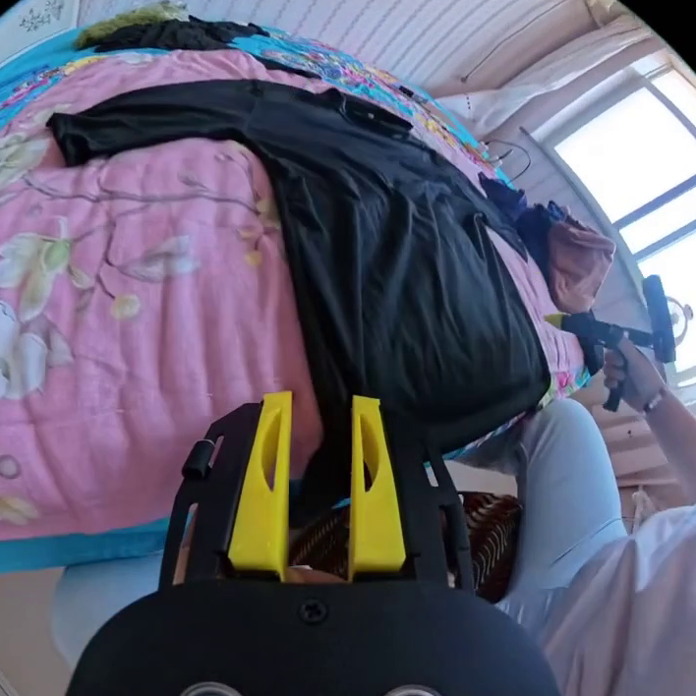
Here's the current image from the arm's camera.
camera-nearest of the spot at pixel (442, 360) and the spot at pixel (103, 529):
the spot at pixel (103, 529)
the spot at pixel (214, 332) distance from lens:
0.163 m
the spot at pixel (106, 319) distance to camera:
0.125 m
the spot at pixel (539, 322) observed depth:
0.496 m
viewer distance to the spot at pixel (301, 239):
0.219 m
the spot at pixel (246, 254) z-depth:
0.197 m
